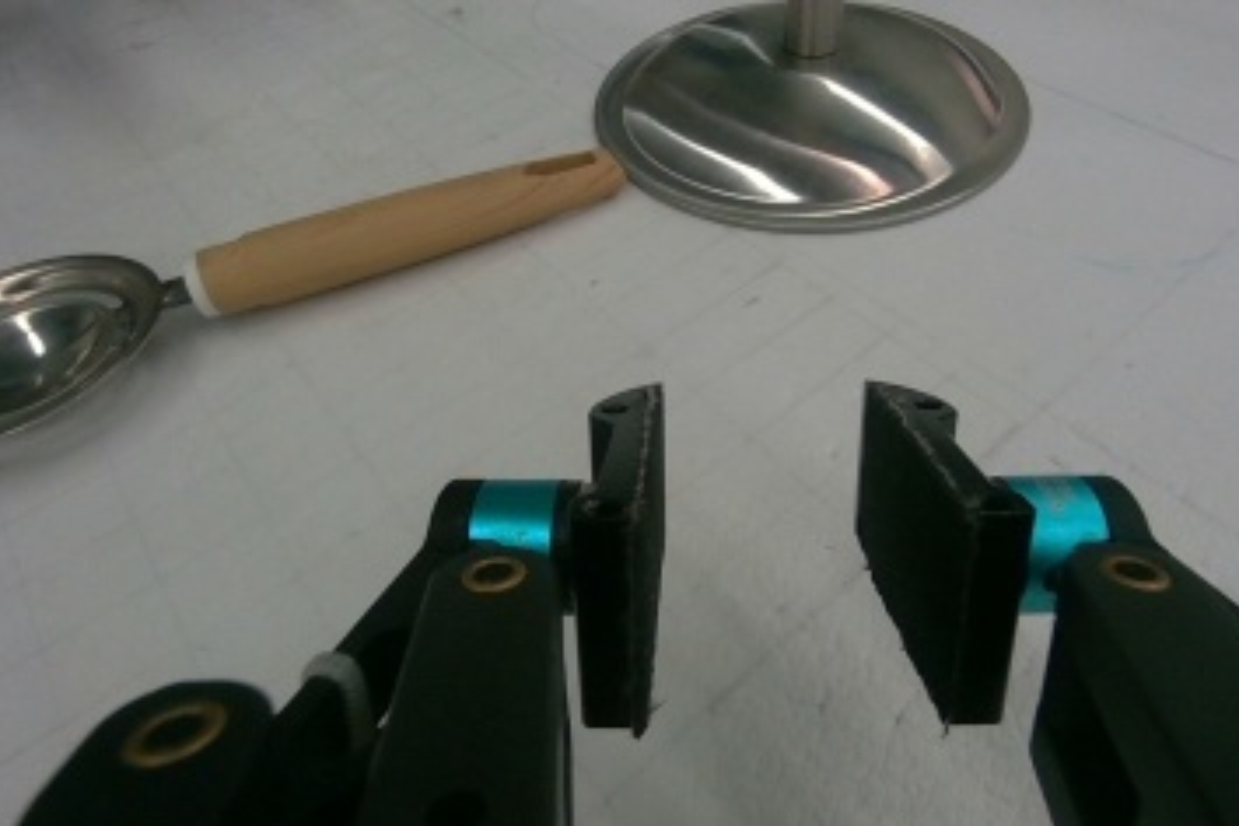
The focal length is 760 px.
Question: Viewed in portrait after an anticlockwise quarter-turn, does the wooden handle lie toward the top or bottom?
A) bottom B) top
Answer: A

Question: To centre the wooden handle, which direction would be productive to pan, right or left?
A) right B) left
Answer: B

